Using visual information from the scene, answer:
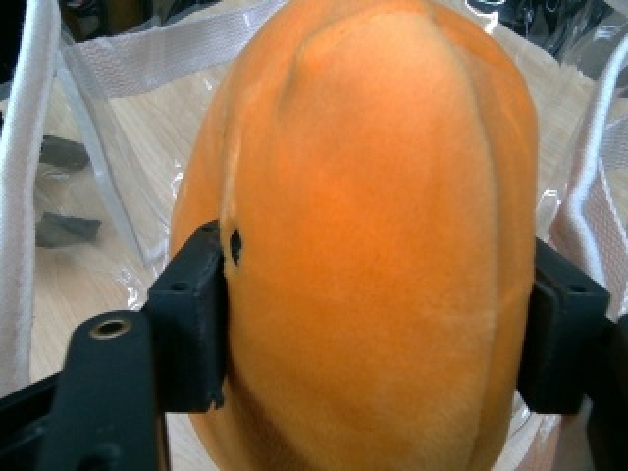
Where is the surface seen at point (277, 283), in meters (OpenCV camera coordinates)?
(-0.006, 0.008, 0.074)

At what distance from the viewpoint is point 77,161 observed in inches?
13.50

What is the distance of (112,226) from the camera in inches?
13.00

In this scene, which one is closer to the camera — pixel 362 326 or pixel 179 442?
pixel 362 326

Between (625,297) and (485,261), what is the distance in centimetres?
8.0

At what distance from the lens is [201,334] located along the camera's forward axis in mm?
75

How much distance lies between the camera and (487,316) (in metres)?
0.07

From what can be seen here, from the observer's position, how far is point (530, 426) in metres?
0.24

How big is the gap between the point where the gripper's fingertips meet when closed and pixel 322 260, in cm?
4.4

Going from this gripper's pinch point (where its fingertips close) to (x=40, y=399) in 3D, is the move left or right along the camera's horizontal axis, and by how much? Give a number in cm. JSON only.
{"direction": "left", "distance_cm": 5.3}

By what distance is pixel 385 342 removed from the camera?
0.07 metres

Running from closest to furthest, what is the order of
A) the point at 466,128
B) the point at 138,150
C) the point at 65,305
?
1. the point at 466,128
2. the point at 65,305
3. the point at 138,150

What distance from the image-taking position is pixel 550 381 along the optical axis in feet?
0.25

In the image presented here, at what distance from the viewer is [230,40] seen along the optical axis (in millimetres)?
235

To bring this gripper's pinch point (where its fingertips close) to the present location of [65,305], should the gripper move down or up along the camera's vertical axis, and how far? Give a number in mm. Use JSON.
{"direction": "down", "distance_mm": 42}

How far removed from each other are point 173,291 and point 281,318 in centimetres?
1.9

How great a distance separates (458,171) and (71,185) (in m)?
0.35

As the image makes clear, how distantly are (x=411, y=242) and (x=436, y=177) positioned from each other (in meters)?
0.01

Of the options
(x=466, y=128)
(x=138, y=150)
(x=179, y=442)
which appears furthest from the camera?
(x=138, y=150)

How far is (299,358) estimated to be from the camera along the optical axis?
0.07 m

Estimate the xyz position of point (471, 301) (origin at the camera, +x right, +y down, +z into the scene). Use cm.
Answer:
(2.5, 1.0, 6.6)

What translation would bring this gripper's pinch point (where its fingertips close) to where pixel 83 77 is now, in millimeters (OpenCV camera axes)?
(-103, -69, 58)

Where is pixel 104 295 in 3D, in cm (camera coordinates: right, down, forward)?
(-14.7, 4.2, 30.3)

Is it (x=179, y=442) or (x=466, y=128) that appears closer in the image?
(x=466, y=128)

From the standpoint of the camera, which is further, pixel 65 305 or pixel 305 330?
pixel 65 305

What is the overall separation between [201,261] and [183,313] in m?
0.01
